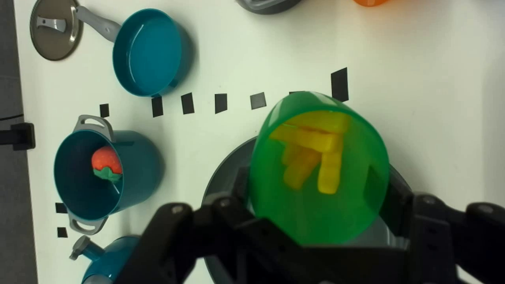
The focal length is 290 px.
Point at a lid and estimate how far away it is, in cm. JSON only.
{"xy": [55, 24], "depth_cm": 44.5}
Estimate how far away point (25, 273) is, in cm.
88.6
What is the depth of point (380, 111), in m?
0.312
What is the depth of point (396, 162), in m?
0.309
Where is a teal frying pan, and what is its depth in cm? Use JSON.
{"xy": [151, 50], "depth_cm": 40.4}
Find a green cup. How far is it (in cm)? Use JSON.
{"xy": [321, 218], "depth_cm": 16.4}
